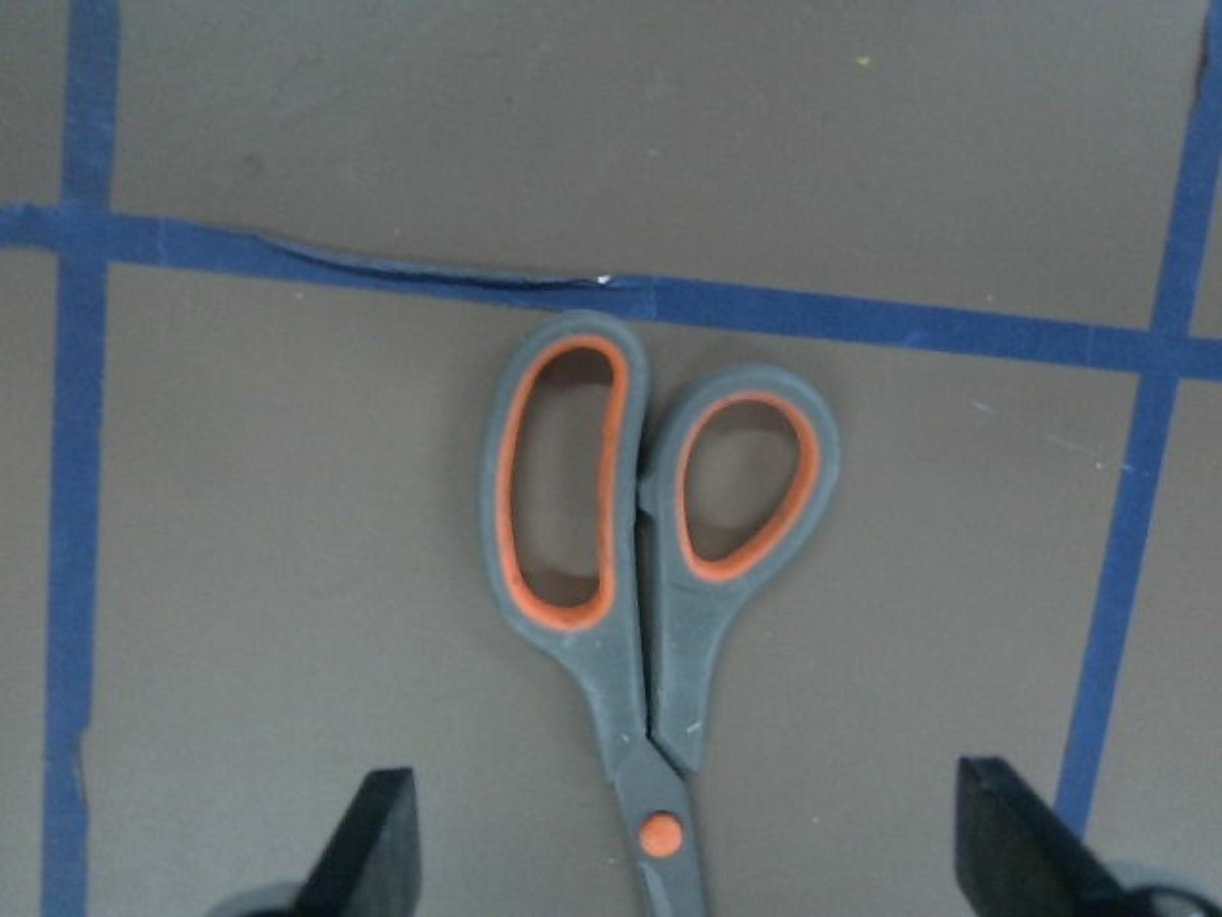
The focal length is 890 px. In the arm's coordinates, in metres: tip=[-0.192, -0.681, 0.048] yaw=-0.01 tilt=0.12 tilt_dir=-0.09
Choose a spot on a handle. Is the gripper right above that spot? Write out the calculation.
Handle: at (592, 639)
Going straight down, the gripper lands at: (649, 699)
Error right in the picture ≈ -0.012 m
Error up in the picture ≈ 0.015 m
Picture right, in the arm's axes = (cos(yaw), sin(yaw)) = (cos(-0.01), sin(-0.01)) = (1.000, -0.010)
Picture up, in the arm's axes = (-sin(yaw), cos(yaw)) = (0.010, 1.000)
Move = error right · picture right + error up · picture up = -0.012 · (1.000, -0.010) + 0.015 · (0.010, 1.000) = (-0.012, 0.015) m
New position = tip + move = (-0.192, -0.681) + (-0.012, 0.015) = (-0.204, -0.666) m
Distance to move = √((-0.012)² + 0.015²) = 0.019 m
Lined up (within 0.02 m)? 0.019 < 0.02, so yes
